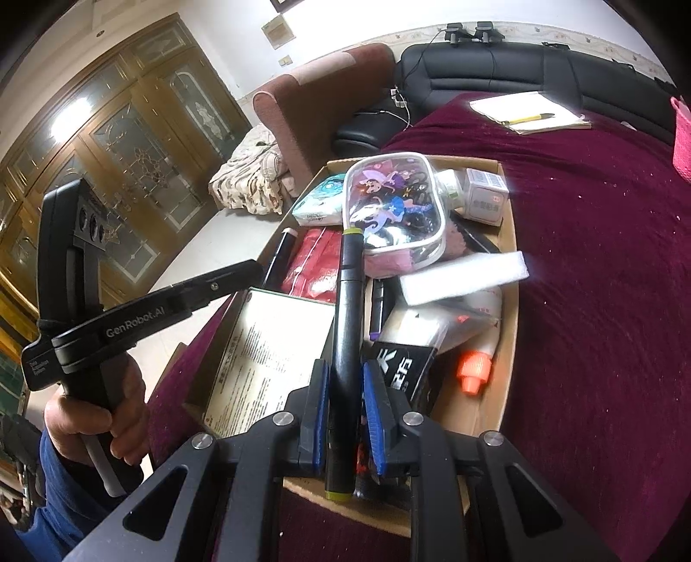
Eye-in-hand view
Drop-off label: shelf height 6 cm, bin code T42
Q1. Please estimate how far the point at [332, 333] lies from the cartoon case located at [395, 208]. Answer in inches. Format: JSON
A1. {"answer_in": 3.6}

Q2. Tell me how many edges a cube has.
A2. A cube has twelve edges.

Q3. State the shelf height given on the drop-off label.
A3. The shelf height is 6 cm.

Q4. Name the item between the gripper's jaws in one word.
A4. Marker

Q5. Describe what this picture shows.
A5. A gripper holds a black marker-like object over a cardboard box of assorted items on a dark maroon cloth, with a hand holding another gripper device on the left and a sofa in the background.

